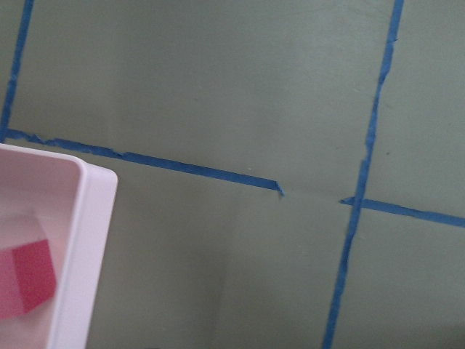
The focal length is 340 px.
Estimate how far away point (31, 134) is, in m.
0.371
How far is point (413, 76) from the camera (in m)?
0.366
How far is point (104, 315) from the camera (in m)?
0.365
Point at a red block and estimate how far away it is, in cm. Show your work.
Pixel: (27, 281)
Edges: (17, 246), (30, 310)
Span in pixels = √((30 − 17)² + (310 − 246)²) = 65 px
Real span ≈ 6.1 cm
Distance from the camera = focal length × real span ÷ span in pixels = 340 × 6.1 ÷ 65 = 31.9 cm
